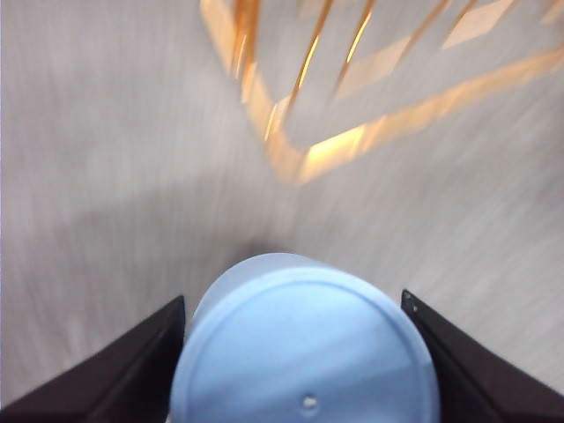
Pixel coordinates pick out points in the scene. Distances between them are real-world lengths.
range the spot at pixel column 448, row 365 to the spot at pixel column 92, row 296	187mm
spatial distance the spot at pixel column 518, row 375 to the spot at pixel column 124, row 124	223mm
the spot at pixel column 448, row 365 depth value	89mm
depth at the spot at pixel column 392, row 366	88mm
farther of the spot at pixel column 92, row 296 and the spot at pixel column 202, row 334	the spot at pixel column 92, row 296
